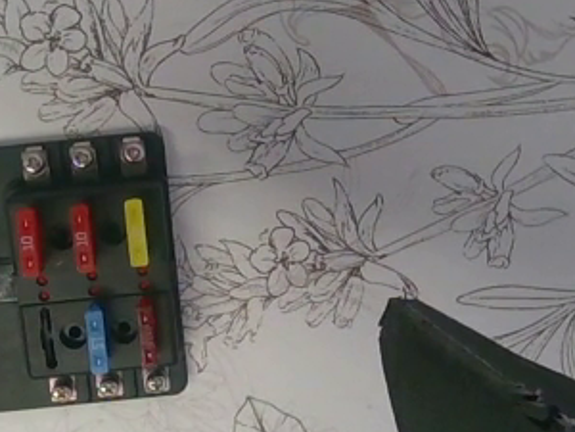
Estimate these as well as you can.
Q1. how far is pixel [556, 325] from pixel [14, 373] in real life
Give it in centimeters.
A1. 18.0 centimetres

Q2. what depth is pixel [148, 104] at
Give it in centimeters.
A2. 23.5 centimetres

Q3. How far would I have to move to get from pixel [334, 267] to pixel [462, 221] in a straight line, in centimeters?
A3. 4.5 centimetres

